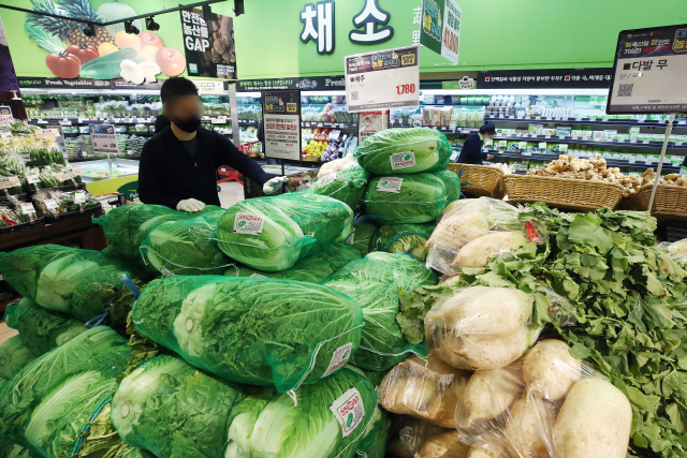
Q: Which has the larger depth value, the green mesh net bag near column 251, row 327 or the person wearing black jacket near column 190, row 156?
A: Farther: the person wearing black jacket
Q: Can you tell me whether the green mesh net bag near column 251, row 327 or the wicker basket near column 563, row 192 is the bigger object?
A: Probably the wicker basket.
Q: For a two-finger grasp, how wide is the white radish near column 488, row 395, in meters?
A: It measures about 0.11 m.
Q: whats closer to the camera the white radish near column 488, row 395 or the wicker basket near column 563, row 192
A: The nearer one is the white radish.
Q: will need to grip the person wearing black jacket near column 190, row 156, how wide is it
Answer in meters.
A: roughly 0.53 m
